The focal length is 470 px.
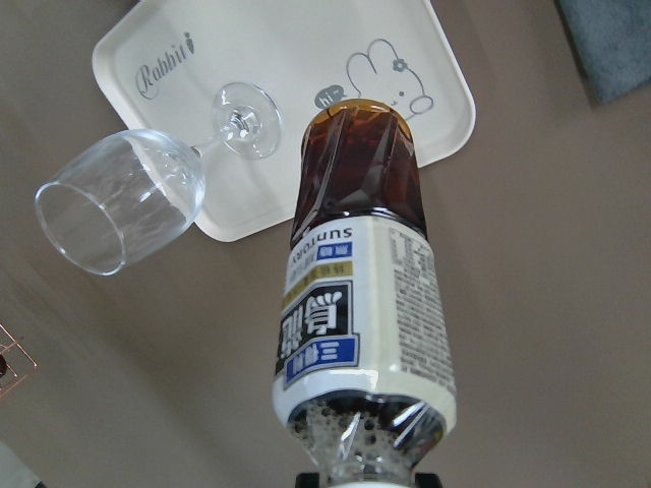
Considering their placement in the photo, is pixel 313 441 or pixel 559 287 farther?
pixel 559 287

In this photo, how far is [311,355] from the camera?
155 mm

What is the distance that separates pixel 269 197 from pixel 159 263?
19.7 centimetres

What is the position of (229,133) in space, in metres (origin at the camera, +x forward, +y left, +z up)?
(0.453, 0.094, 0.105)

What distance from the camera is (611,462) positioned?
439 millimetres

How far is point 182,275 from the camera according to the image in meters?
0.567

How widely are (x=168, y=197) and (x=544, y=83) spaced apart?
0.267m

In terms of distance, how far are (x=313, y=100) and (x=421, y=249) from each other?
0.253 m

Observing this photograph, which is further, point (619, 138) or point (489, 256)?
point (489, 256)

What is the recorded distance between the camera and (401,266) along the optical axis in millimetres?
176

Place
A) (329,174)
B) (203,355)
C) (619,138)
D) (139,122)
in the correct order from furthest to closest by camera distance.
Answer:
(203,355) > (139,122) > (619,138) > (329,174)

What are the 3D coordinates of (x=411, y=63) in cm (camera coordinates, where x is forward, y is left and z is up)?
(35.9, -6.5, 13.7)

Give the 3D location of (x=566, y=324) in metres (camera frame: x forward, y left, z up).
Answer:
(0.401, -0.204, -0.070)

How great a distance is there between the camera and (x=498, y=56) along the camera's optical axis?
0.335m

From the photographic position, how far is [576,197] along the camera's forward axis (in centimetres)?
35.5

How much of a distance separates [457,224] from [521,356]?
14.0cm

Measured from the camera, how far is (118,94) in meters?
0.478

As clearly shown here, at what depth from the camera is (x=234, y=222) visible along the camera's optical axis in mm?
496

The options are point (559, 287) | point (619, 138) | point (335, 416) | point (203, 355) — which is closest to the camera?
point (335, 416)

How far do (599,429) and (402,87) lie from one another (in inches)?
13.97

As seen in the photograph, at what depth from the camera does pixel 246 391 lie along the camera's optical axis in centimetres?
61.2

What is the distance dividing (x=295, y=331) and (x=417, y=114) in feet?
0.850

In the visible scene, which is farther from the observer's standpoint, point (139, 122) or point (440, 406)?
point (139, 122)
